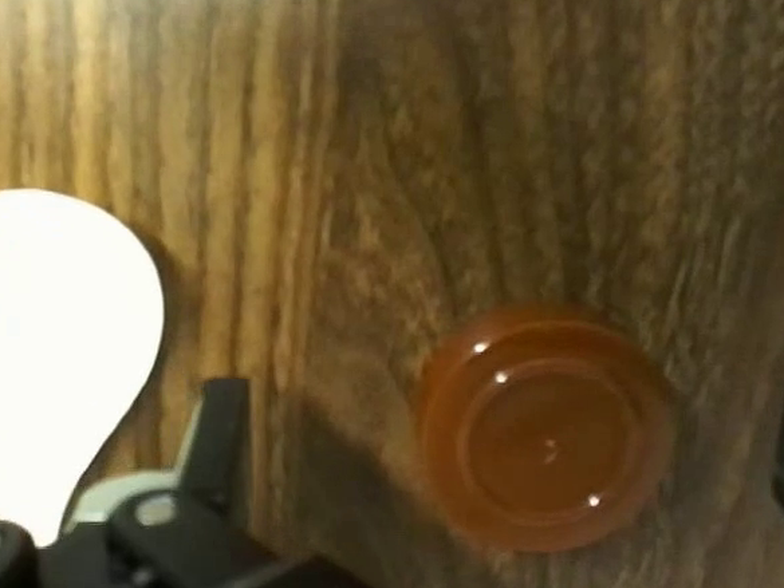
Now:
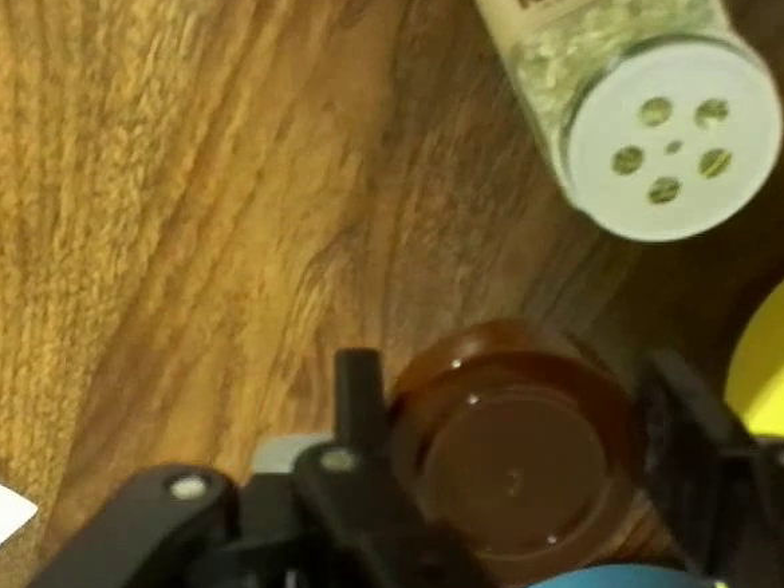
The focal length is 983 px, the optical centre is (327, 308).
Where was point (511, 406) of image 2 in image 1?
moved
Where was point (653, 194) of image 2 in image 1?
out of view
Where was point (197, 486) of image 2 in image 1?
on the gripper
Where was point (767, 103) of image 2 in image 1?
out of view
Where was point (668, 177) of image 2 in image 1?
out of view
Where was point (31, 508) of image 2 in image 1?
out of view
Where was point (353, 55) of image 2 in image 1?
out of view
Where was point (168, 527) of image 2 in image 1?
on the gripper
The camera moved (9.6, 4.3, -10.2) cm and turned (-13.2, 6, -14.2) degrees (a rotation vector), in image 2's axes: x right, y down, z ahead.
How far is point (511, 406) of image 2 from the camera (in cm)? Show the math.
Same point in image 1: it moved, so can't triangulate
Depth ≈ 15.8 cm
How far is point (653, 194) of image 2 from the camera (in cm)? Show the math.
Same point in image 1: out of view, so can't triangulate
Depth ≈ 19.0 cm
